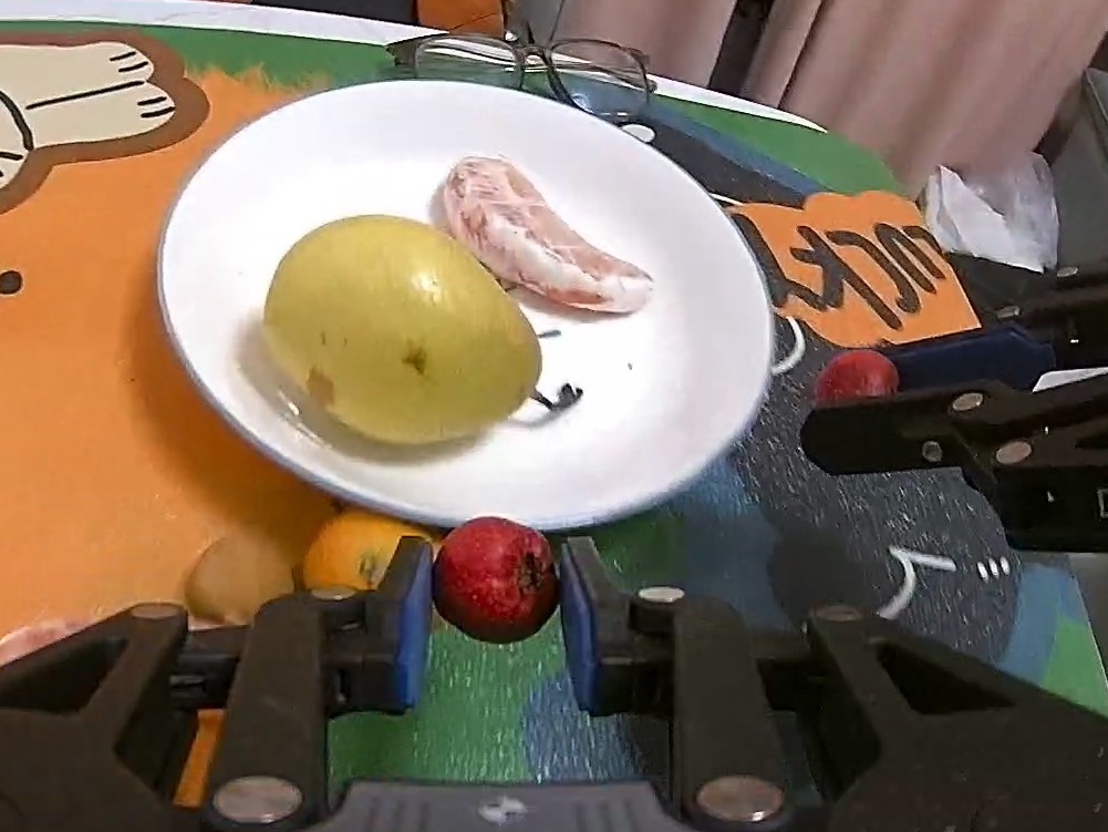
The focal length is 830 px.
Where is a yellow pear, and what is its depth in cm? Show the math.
Position in the image: (399, 326)
Edges: (298, 240), (478, 438)
Apparent size = √((478 - 298)² + (438 - 240)²) = 268 px
Physical size ≈ 7.6 cm
Depth = focal length × physical size / apparent size = 830 × 7.6 / 268 = 23.5 cm
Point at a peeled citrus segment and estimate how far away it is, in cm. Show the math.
Position in the image: (542, 248)
Edges: (448, 174), (619, 315)
Apparent size = √((619 - 448)² + (315 - 174)²) = 222 px
Physical size ≈ 8.5 cm
Depth = focal length × physical size / apparent size = 830 × 8.5 / 222 = 31.8 cm
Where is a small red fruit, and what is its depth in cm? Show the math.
Position in the image: (495, 577)
Edges: (496, 517), (496, 644)
Apparent size = 644 - 517 = 127 px
Physical size ≈ 2.4 cm
Depth = focal length × physical size / apparent size = 830 × 2.4 / 127 = 15.7 cm
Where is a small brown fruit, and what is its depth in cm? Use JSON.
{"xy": [233, 577], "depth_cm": 19.8}
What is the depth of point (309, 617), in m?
0.099
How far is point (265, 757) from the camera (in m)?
0.067
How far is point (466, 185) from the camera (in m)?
0.305
